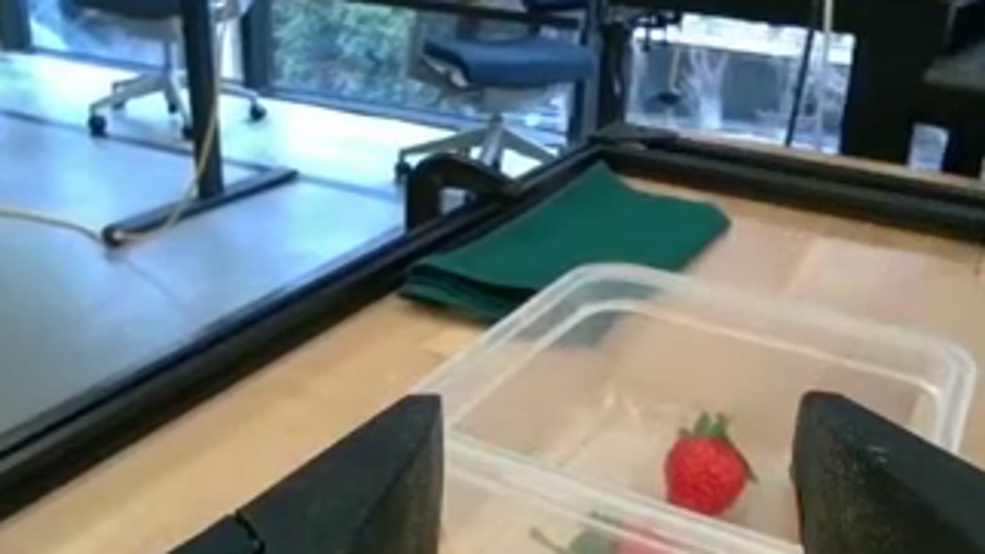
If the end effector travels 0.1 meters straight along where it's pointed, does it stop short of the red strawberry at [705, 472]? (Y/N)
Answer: Y
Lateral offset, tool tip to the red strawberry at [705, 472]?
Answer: For the fingers to line up with the red strawberry at [705, 472], the hand should shift 0.054 meters to the right.
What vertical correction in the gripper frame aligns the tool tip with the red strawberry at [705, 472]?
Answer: The up/down move of the end effector in its own frame that lines it up with the red strawberry at [705, 472] is 0.147 meters down.
